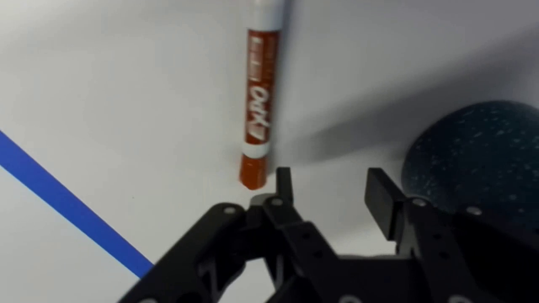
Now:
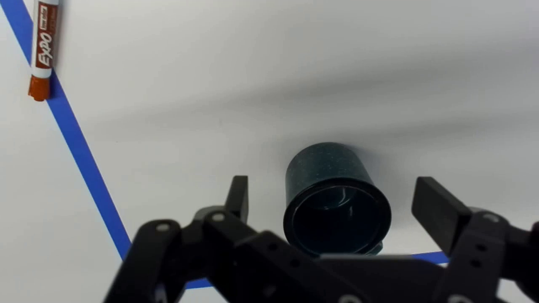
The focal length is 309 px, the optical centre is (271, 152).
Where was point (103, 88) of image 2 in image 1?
[75, 127]
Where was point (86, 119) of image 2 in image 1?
[73, 180]
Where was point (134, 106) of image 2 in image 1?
[136, 140]
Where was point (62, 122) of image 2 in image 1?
[42, 193]
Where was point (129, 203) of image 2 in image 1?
hidden
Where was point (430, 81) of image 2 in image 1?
out of view
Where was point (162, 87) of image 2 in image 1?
[169, 96]
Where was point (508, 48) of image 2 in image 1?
out of view
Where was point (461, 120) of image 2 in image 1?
out of view
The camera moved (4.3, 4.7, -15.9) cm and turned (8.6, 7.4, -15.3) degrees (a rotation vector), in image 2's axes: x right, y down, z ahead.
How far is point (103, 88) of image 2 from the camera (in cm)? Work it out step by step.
Match in image 1: (75, 127)
Lens distortion: small
Without the rotation = (75, 127) rotated by (-8.6, -7.4, 15.3) degrees = (26, 112)
Shift in x = 26 - 103 = -77 px
Pixels from centre = 26 - 271 = -245 px
Depth = (focal length * move right - pixels from centre * move ahead) / shift = (309 * 4.3 - (-245) * (-15.9)) / (-77) = (1328.7 - 3895.5) / (-77) = -2566.8 / (-77) = 33.3 cm
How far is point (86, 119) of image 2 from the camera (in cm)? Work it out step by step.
Match in image 1: (73, 180)
Lens distortion: small
Without the rotation = (73, 180) rotated by (-8.6, -7.4, 15.3) degrees = (2, 167)
Shift in x = 2 - 86 = -84 px
Pixels from centre = 2 - 271 = -269 px
Depth = (focal length * move right - pixels from centre * move ahead) / shift = (309 * 4.3 - (-269) * (-15.9)) / (-84) = (1328.7 - 4277.1) / (-84) = -2948.4 / (-84) = 35.1 cm
